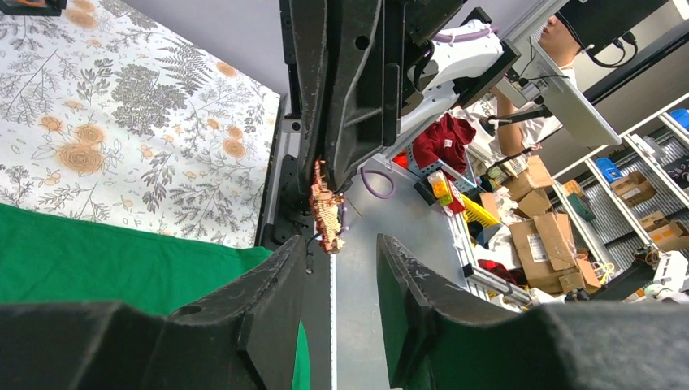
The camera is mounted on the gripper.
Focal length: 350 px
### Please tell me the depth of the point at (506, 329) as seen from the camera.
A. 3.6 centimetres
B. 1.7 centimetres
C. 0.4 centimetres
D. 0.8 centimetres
A. 3.6 centimetres

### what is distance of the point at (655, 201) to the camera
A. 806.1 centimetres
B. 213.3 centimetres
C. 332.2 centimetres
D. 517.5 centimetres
C. 332.2 centimetres

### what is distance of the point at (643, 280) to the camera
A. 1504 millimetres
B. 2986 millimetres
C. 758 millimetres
C. 758 millimetres

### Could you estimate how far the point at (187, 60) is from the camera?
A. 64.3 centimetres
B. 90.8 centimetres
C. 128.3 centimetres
A. 64.3 centimetres

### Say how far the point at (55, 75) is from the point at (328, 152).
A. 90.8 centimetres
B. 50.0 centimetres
B. 50.0 centimetres

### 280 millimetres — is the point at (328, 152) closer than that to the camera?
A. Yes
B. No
A. Yes

